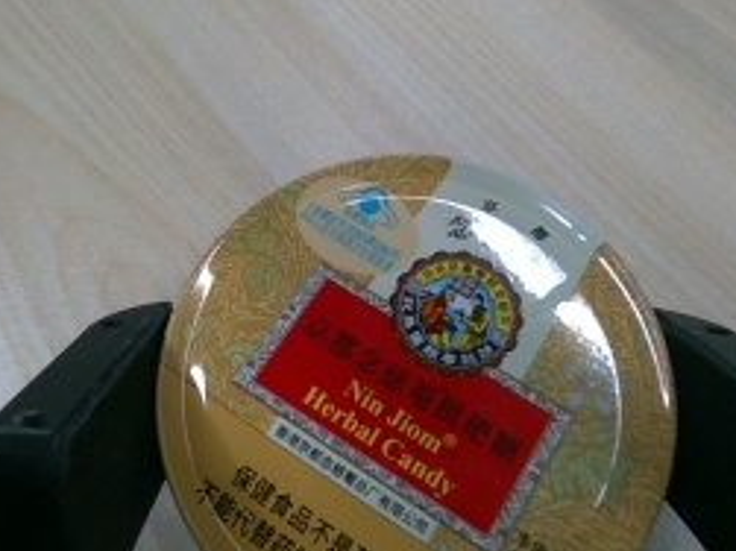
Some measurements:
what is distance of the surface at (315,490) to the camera 0.081 m
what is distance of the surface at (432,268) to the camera 0.093 m
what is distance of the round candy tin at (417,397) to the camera 0.086 m
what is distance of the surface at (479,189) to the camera 0.097 m
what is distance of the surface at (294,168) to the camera 0.125 m
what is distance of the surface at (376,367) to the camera 0.087 m
